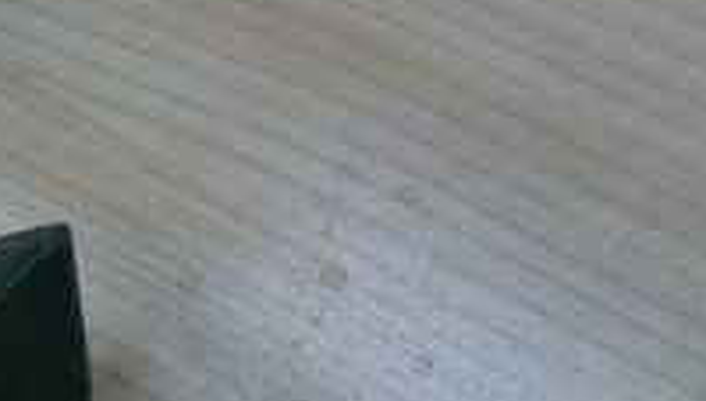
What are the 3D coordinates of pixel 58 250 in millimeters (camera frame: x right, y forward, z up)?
(-30, 80, -5)

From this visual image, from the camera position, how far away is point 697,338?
9.8 centimetres

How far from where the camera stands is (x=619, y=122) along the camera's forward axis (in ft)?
0.37

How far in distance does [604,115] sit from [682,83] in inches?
0.55

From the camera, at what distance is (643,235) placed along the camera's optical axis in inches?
4.13

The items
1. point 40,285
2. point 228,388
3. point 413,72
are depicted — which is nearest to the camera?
point 40,285

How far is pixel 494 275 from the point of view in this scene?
0.339 feet

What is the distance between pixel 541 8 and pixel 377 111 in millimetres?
33

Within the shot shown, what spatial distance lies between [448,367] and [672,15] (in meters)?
0.07

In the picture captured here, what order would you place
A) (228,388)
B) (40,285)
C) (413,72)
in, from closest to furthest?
(40,285)
(228,388)
(413,72)

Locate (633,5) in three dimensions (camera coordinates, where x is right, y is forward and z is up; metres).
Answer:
(0.046, 0.123, 0.032)

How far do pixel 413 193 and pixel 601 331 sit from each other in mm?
32

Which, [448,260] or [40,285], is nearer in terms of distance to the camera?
[40,285]

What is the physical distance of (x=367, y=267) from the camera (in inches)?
4.13

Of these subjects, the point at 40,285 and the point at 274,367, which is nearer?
the point at 40,285

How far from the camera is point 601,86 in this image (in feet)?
0.38

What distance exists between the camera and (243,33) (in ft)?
0.41

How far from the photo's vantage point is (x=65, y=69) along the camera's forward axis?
12.2cm

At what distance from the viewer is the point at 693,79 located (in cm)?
11.6

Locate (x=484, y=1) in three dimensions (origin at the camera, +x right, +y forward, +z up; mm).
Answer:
(22, 125, 32)

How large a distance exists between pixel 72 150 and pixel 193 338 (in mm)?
35

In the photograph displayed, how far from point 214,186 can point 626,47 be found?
67 millimetres

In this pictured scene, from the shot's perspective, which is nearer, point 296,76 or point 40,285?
point 40,285
